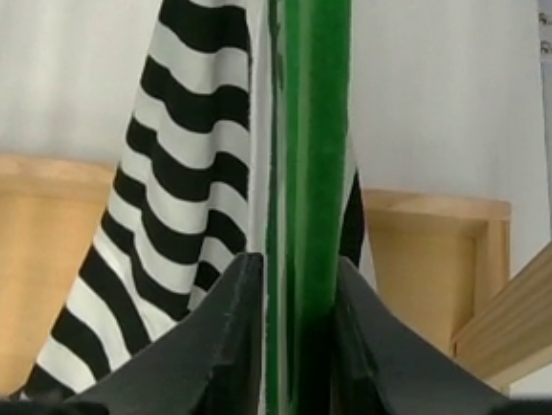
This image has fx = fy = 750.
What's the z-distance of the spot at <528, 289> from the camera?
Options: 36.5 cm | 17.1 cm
36.5 cm

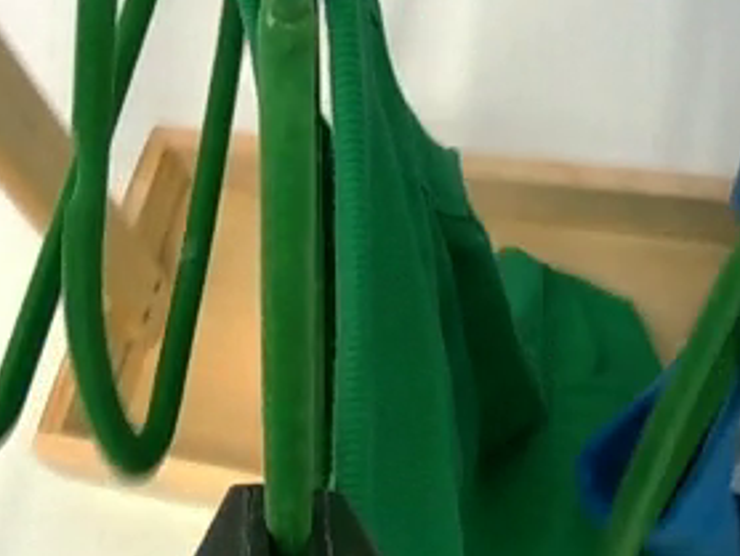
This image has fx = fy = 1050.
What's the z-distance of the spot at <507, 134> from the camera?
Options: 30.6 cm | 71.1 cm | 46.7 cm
71.1 cm

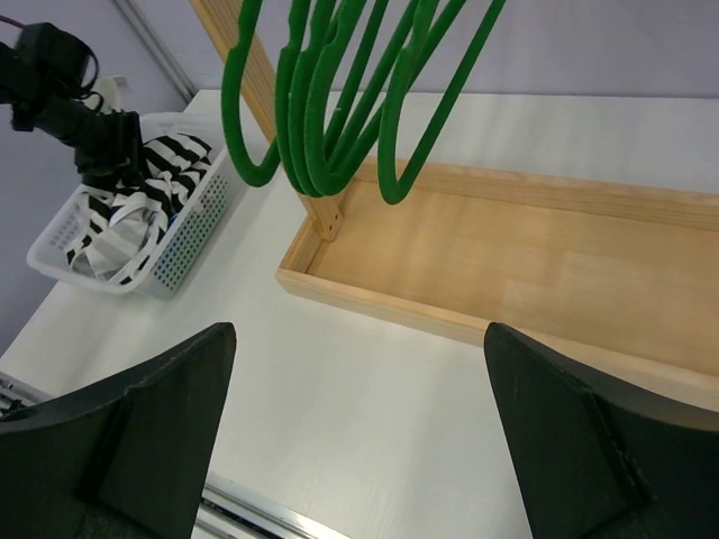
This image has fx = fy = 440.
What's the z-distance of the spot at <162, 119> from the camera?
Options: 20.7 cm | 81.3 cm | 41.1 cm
81.3 cm

